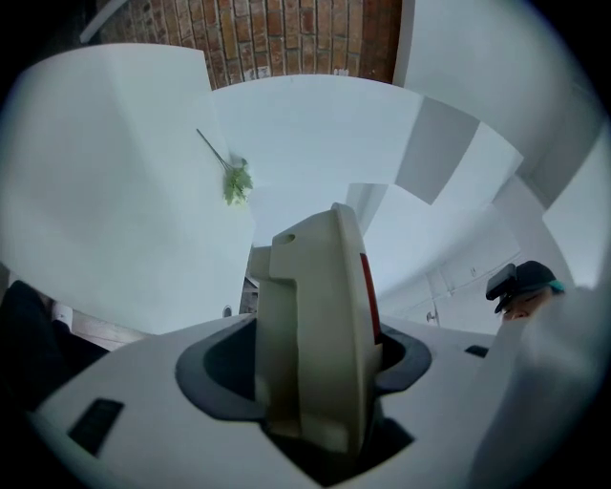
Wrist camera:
- Give the pixel coordinates of a green sprig.
- (236,181)
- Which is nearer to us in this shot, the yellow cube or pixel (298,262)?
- Not in view
